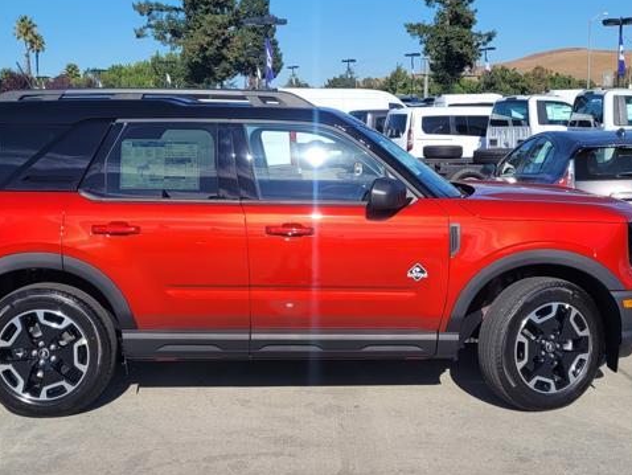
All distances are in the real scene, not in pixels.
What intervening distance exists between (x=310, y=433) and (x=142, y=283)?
1.28m

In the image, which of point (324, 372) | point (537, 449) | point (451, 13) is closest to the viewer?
point (537, 449)

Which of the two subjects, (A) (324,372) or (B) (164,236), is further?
(A) (324,372)

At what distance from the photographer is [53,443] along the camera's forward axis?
172 inches

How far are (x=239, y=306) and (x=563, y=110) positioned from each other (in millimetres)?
14952

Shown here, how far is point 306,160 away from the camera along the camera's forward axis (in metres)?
4.86

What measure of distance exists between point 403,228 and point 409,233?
43mm

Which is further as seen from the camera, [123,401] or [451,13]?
[451,13]

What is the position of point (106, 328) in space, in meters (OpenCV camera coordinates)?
(-1.22, 0.53, 4.68)

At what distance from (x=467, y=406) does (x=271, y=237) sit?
1.61 metres

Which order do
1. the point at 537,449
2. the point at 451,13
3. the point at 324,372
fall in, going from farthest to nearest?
the point at 451,13 → the point at 324,372 → the point at 537,449

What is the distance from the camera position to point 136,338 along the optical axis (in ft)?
15.4

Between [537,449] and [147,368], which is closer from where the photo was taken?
[537,449]

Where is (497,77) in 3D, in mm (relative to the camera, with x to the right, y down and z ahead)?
(13467, -11858, 60599)

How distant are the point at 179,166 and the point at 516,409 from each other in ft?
8.14

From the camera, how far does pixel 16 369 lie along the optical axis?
15.3 feet

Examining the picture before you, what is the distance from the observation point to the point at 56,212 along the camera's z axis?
4.61m

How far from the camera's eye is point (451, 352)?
4.80m

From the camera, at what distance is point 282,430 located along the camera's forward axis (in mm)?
4577

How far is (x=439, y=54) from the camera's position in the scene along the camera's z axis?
44.2 meters

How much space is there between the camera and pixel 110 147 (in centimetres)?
474

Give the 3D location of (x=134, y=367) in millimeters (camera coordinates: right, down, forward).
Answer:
(-1307, 932, 5771)

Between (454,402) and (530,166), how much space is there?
15.7 ft
